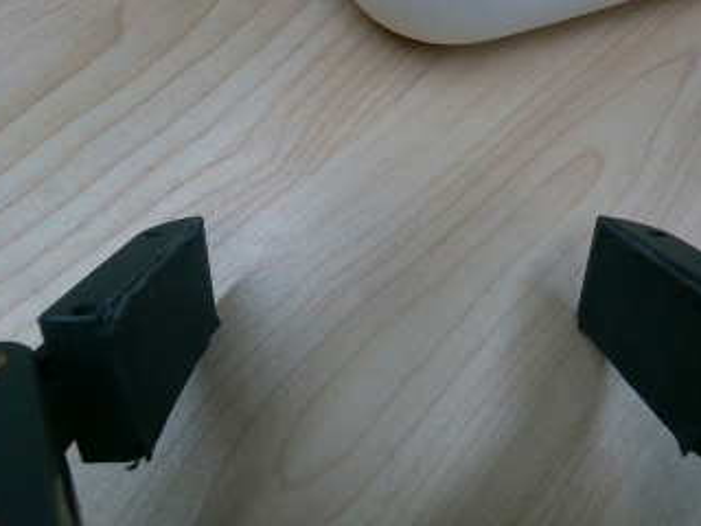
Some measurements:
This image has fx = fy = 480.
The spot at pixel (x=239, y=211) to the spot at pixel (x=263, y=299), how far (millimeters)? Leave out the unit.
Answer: 24
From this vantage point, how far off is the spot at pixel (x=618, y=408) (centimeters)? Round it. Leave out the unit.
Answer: 10
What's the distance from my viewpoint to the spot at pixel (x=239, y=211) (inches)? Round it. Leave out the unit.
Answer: 5
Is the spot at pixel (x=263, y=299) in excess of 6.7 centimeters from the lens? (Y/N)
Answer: Y.
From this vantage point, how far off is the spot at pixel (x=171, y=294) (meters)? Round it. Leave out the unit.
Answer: 0.08
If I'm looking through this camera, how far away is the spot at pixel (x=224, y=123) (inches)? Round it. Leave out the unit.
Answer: 5
